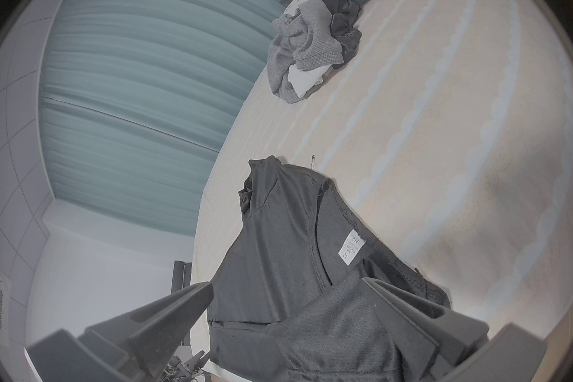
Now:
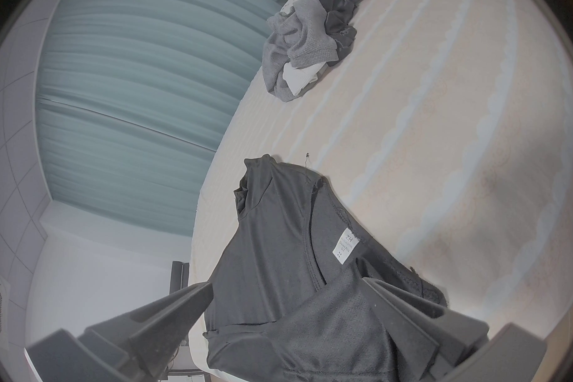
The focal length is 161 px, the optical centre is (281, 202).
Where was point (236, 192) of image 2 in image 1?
[240, 193]
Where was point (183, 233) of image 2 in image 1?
[186, 233]
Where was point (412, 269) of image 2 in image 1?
[416, 270]
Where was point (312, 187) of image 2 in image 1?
[318, 189]
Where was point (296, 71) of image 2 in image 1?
[302, 73]
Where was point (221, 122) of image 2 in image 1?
[224, 123]
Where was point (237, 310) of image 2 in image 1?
[240, 311]
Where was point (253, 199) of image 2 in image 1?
[257, 200]
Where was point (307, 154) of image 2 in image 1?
[312, 156]
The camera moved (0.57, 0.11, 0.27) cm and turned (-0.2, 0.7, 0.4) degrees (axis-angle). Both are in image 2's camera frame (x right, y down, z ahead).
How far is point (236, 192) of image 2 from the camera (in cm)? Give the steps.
Match in image 1: (240, 193)
Lens distortion: small
With the camera's turn undone = (240, 193) rotated by (0.2, -0.7, -0.4) degrees = (238, 193)
Disparity in x = 238 − 236 = 2 px, too small to triangulate
Depth ≈ 40.1 cm
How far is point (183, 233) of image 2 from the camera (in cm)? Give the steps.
Match in image 1: (186, 233)
Lens distortion: too large to triangulate
Depth ≈ 239.1 cm
